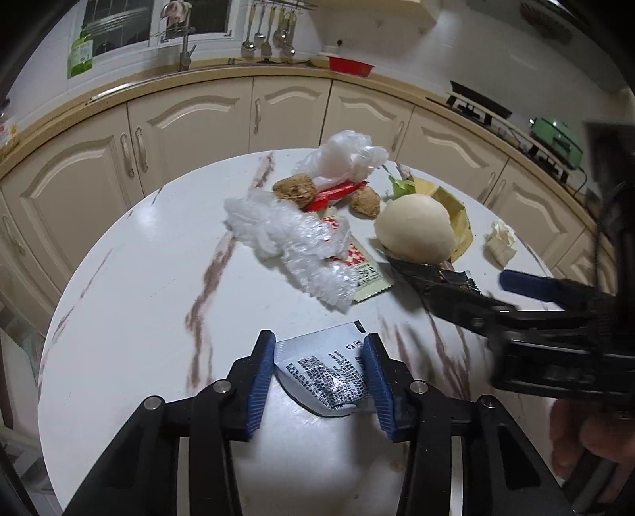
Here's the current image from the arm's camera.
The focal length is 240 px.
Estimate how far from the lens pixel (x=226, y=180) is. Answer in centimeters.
The depth is 28.0 centimeters.
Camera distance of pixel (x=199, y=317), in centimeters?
It's roughly 16.4 centimeters from the lens.
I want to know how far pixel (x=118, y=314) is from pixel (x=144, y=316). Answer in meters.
My estimate is 0.026 meters.
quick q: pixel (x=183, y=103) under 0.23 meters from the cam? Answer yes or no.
No.
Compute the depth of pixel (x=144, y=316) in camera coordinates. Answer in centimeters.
Looks like 15.4 centimeters.
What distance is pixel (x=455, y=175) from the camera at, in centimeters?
Around 85.9 centimeters.
